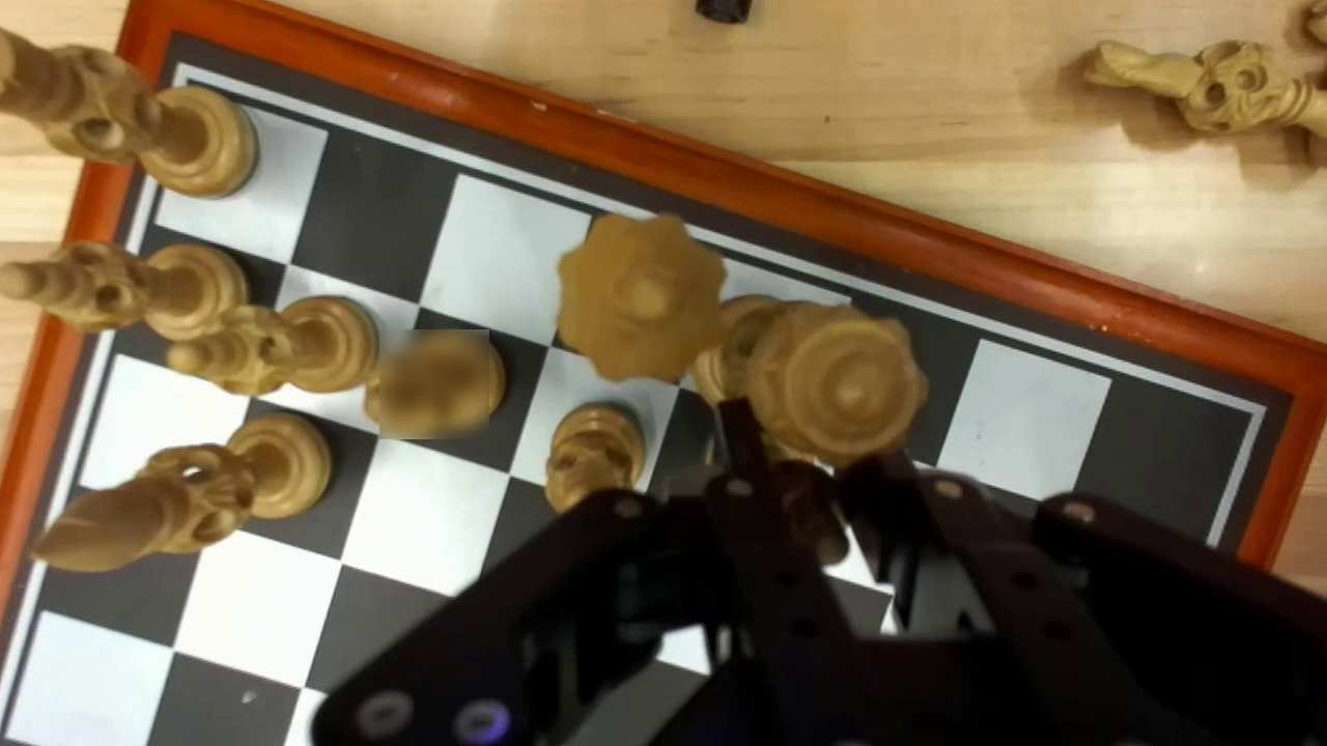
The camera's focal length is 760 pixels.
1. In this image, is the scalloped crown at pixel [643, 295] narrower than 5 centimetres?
Yes.
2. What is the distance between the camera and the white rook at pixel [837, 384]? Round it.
The depth of the white rook at pixel [837, 384] is 13 centimetres.
